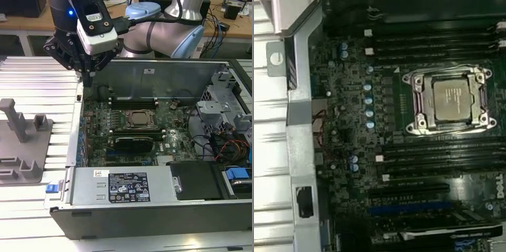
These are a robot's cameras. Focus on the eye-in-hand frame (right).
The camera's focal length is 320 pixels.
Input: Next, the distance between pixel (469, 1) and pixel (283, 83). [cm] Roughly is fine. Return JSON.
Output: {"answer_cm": 21}
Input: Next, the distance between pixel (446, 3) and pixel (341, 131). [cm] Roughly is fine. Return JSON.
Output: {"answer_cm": 17}
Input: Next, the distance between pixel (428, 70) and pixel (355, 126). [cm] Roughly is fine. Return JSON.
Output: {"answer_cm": 10}
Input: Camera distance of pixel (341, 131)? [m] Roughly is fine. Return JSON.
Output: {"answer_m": 0.35}
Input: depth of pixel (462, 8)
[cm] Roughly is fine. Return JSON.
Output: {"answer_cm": 34}
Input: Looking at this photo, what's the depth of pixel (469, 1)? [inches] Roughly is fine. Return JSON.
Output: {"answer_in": 13}
